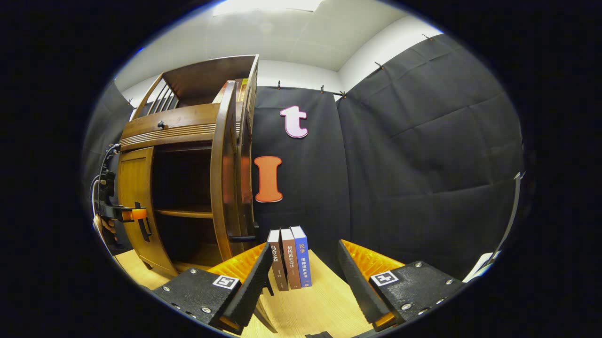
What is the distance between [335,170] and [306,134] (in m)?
0.361

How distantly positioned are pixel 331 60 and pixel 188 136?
2.746 meters

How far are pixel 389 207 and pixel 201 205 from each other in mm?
998

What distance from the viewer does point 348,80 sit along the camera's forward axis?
6.141ft

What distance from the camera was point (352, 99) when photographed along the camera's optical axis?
3.614 ft

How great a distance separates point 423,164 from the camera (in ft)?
1.890

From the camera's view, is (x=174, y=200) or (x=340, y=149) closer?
(x=174, y=200)

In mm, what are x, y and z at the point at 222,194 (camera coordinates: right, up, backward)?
(-74, -23, -124)

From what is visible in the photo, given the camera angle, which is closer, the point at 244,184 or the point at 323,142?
the point at 244,184

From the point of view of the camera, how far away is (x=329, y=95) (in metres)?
1.226

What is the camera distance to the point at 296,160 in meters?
1.031

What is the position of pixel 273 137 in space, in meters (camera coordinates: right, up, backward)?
(-0.206, 0.282, -1.022)

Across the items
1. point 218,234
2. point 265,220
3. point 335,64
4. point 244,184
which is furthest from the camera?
point 335,64

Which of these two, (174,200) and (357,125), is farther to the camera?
(357,125)

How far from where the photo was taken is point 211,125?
0.377m

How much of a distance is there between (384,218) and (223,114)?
37.03 inches

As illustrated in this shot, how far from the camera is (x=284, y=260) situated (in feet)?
1.514

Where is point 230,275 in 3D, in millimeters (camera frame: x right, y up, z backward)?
(-50, -82, -72)

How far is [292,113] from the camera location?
42.56 inches

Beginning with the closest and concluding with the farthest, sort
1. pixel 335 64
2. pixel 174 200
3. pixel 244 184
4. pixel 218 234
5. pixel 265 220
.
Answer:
pixel 218 234 < pixel 244 184 < pixel 174 200 < pixel 265 220 < pixel 335 64

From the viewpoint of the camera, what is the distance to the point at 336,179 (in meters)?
1.044

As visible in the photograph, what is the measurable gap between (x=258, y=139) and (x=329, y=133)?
0.532 m

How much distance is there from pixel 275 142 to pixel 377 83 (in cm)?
91.3
